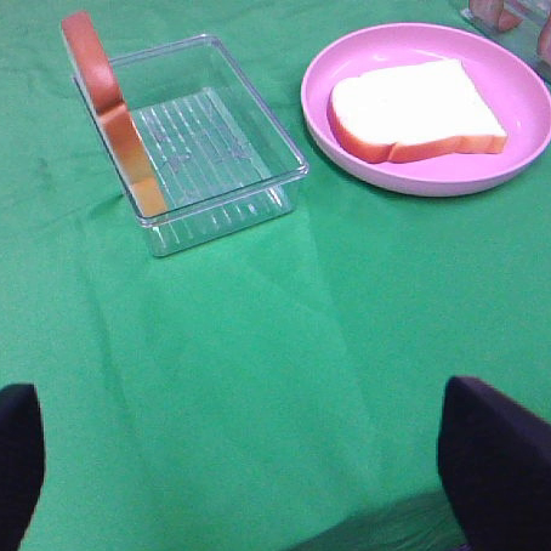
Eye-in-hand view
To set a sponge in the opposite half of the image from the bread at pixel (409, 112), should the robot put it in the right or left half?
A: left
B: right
A
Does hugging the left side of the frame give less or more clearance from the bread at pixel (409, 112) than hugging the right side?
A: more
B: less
A
